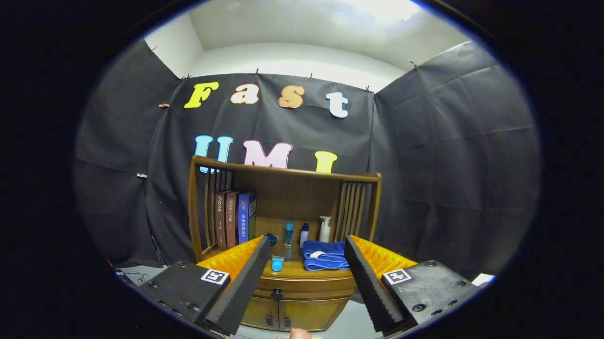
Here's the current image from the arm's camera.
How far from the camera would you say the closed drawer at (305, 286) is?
Approx. 38.2 cm.
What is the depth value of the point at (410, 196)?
Approx. 77.3 cm.
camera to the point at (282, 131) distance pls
Approx. 108.3 cm.
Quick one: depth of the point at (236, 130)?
Approx. 106.9 cm.
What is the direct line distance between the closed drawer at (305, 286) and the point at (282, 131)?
Approx. 102.2 cm.
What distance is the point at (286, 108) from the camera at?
Approx. 112.3 cm.
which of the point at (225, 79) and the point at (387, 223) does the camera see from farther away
The point at (225, 79).
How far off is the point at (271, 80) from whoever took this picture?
Approx. 116.2 cm.
